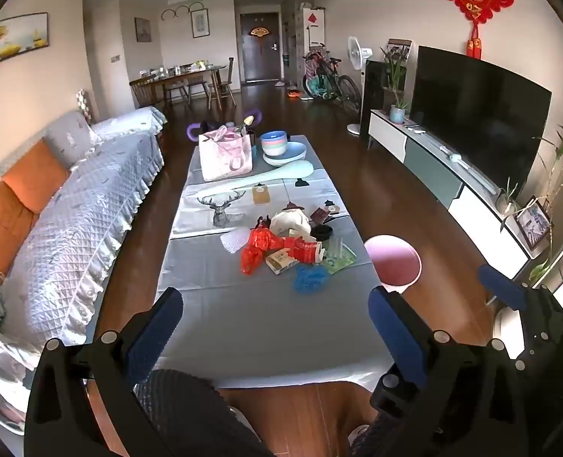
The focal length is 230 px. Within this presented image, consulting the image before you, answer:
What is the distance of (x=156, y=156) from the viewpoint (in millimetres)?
1704

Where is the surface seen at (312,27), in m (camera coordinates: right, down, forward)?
(0.565, -3.434, 2.853)

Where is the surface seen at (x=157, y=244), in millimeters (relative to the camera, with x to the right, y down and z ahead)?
(-716, 99, 1215)

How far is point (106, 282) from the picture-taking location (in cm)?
93.4

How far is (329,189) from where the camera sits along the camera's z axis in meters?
0.864

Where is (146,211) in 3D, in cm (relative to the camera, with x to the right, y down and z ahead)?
(-95.1, -11.5, 144.9)

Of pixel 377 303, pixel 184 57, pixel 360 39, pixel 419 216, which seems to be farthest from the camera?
pixel 184 57

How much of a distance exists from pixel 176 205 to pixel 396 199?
154.2 cm

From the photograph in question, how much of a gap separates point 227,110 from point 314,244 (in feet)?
11.226

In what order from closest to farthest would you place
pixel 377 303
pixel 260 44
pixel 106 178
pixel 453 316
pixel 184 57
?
pixel 377 303, pixel 453 316, pixel 106 178, pixel 184 57, pixel 260 44

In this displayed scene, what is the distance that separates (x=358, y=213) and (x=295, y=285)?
98.8 centimetres

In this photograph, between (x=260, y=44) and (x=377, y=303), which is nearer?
(x=377, y=303)

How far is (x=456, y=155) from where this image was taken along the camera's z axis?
41.66 inches

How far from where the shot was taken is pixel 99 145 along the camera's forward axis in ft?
4.780

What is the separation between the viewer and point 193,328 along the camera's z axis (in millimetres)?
480

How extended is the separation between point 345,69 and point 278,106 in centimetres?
124.8

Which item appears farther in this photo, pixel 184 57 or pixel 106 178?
pixel 184 57

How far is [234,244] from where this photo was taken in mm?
642

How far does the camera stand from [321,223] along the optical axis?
27.46 inches

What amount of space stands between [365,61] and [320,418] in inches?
105.68

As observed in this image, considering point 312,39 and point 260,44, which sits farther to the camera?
point 260,44

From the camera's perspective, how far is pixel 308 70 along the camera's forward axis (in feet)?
9.670

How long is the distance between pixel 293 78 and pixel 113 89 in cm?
368.8
